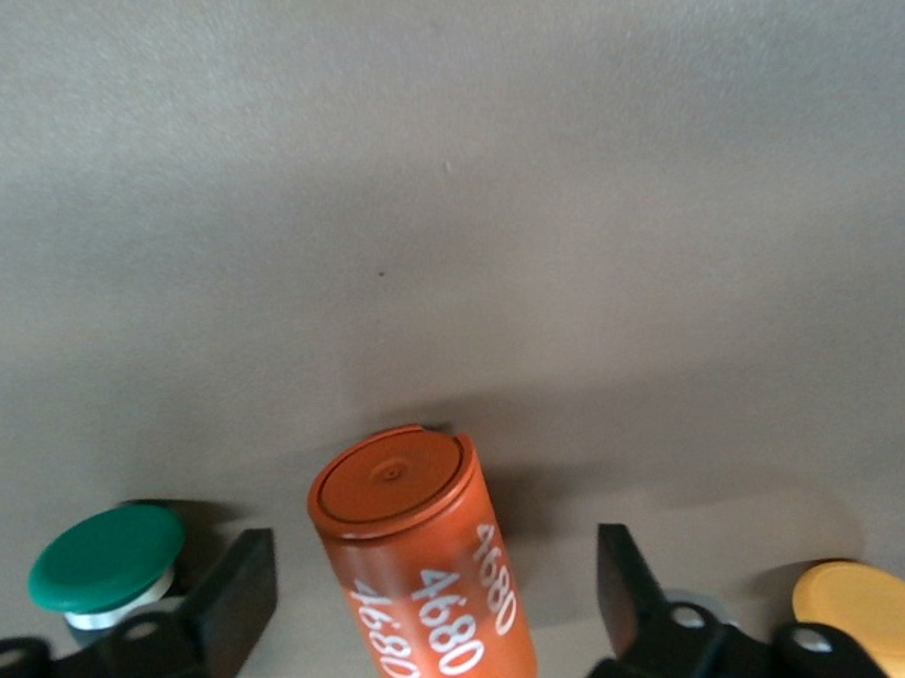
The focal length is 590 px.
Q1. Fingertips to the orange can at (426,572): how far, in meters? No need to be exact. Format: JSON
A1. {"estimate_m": 0.02}

